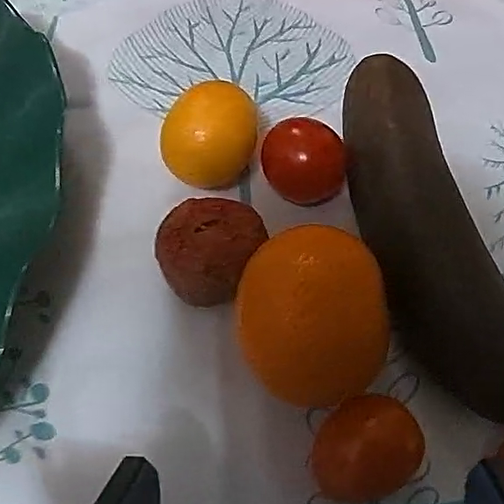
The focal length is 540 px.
**Question:** To put the tomato @ (368, 448) where the yellow fruit @ (208, 134) is, should it go right or left in the photo?
**Answer:** Left

**Question:** What camera-frame translation would place the tomato @ (368, 448) exactly where the dark banana @ (437, 252) is (left/right, up/down, forward/back)?
**Answer:** 2.1 cm right / 5.0 cm up / 1.5 cm forward

**Question:** Compared to the yellow fruit @ (208, 134), which way vertically is the dark banana in the image, down or up?
**Answer:** Down

